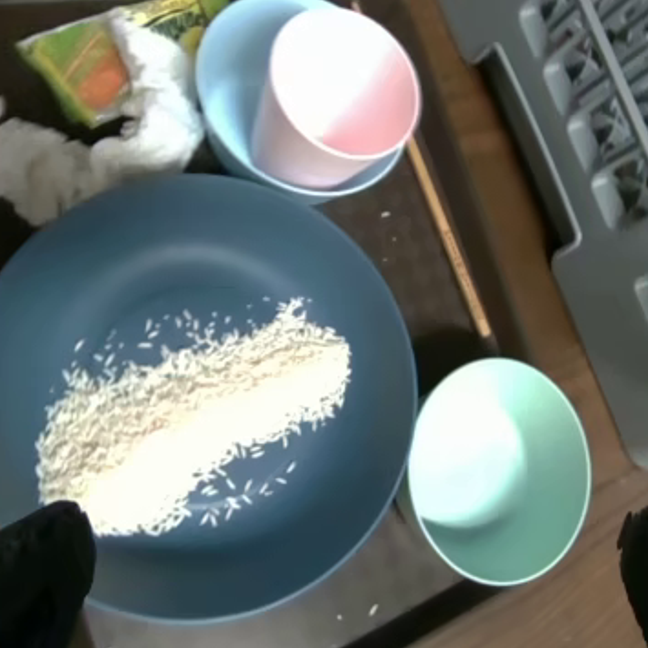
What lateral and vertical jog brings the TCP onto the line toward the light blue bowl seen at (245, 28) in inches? left by 2.4, up by 3.1
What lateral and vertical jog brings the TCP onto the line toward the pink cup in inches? left by 0.4, up by 1.4
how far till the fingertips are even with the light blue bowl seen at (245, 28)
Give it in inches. 11.3
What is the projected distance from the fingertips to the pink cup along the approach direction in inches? 10.1
